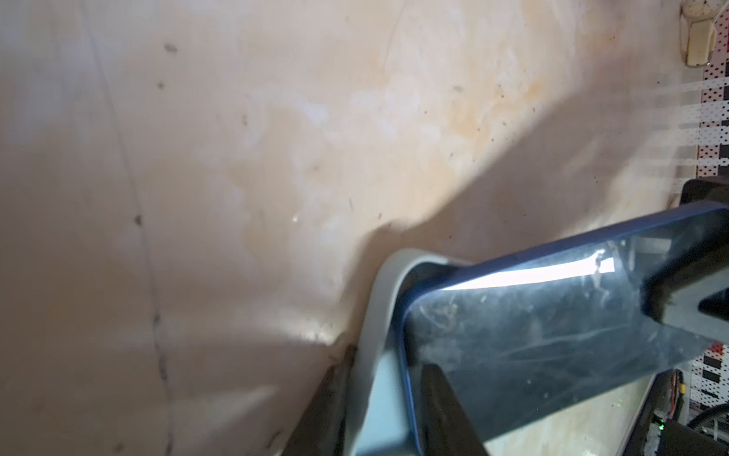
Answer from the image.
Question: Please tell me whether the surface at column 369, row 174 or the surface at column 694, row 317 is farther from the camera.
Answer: In this photo, of the surface at column 369, row 174 and the surface at column 694, row 317, the more distant one is the surface at column 694, row 317.

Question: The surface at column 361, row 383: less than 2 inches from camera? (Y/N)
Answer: N.

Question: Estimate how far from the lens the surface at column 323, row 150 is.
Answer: In this image, the depth of the surface at column 323, row 150 is roughly 3.4 inches.

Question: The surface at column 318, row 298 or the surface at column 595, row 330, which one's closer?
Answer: Of the surface at column 318, row 298 and the surface at column 595, row 330, the one nearer the lens is the surface at column 318, row 298.

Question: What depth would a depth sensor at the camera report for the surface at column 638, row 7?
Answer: From the look of it, the surface at column 638, row 7 is 8.2 inches from the camera.

